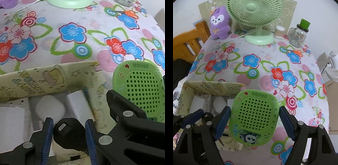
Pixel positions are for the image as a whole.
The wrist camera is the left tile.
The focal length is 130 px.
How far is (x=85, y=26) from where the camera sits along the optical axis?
342 millimetres

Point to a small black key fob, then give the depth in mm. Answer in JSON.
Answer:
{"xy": [67, 135], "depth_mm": 110}

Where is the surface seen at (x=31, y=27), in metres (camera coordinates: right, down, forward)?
(-0.140, -0.158, 0.313)

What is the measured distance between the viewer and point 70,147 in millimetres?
109

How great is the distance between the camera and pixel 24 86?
0.18m

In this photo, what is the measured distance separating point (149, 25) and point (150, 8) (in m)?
0.38

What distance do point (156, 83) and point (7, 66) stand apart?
28.8cm

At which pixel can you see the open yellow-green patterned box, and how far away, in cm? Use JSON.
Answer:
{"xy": [42, 76], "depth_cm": 17.1}

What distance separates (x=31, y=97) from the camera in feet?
0.72

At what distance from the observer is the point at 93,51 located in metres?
0.31

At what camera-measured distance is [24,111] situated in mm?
171

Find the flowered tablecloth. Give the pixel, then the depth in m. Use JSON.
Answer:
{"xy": [66, 52], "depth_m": 0.295}

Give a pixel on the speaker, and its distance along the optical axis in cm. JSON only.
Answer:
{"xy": [138, 89], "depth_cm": 12.9}

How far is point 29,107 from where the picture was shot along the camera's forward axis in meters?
0.20

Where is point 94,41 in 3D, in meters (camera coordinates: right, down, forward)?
(0.034, -0.107, 0.323)

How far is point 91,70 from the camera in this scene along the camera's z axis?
0.19 m

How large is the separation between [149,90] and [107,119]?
6.5cm

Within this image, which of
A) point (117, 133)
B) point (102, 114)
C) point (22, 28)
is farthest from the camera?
point (22, 28)

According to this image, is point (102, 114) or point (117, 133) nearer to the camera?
point (117, 133)

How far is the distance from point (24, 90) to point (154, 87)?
18.4cm

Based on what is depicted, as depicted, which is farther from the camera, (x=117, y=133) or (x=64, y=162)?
(x=64, y=162)
